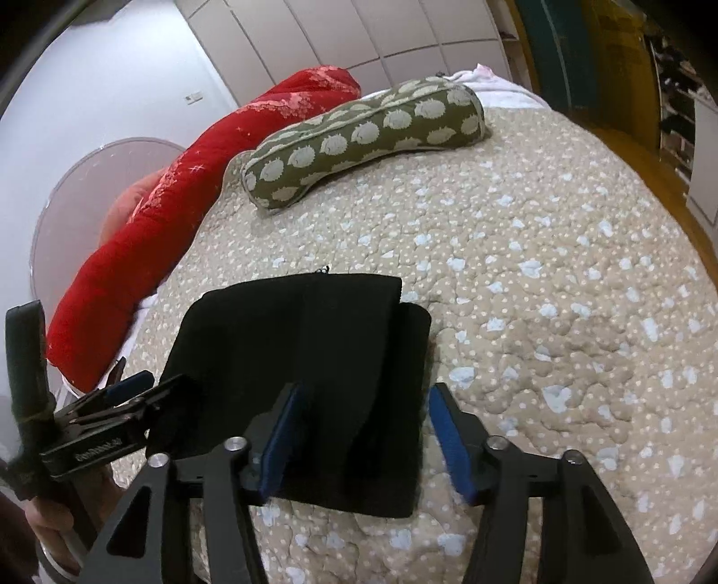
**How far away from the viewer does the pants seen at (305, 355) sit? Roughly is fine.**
146mm

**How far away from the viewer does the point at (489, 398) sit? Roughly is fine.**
138mm

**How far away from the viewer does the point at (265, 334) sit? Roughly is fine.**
165mm

